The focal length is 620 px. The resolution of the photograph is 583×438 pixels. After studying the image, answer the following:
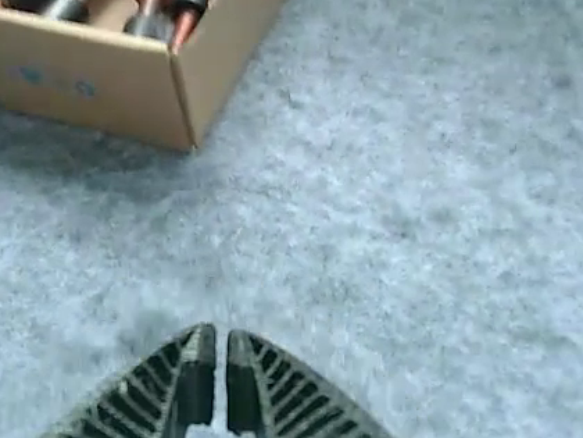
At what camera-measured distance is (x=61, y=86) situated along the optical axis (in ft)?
0.719

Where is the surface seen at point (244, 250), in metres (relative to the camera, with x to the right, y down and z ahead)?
(-0.015, 0.011, 0.206)

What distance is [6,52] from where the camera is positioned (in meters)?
0.214

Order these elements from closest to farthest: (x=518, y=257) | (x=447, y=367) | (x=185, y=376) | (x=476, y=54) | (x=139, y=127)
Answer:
1. (x=185, y=376)
2. (x=447, y=367)
3. (x=518, y=257)
4. (x=139, y=127)
5. (x=476, y=54)

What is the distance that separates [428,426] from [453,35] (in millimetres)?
164

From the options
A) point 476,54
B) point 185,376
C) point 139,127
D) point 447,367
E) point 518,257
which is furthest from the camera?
point 476,54

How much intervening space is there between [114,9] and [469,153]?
16.8 centimetres

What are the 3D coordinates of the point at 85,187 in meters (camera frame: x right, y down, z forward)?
(-0.075, -0.012, 0.224)

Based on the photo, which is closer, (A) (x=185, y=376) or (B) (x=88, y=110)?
(A) (x=185, y=376)

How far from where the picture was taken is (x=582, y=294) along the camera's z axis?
7.61 inches

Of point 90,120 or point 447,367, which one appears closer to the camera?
point 447,367

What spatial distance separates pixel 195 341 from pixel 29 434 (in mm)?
89

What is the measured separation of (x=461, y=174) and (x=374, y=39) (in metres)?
0.077

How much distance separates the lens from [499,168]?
0.222 m

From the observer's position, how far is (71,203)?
0.220 meters

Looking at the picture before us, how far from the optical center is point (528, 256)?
0.201 m

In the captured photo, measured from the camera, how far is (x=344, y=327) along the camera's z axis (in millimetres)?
189

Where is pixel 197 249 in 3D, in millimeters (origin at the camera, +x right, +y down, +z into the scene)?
(-31, 10, 207)

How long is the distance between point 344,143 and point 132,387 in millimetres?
148

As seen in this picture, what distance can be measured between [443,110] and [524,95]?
0.031 meters

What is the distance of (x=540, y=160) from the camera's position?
223 mm

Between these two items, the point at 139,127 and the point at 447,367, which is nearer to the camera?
the point at 447,367

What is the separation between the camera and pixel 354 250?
20.4 cm
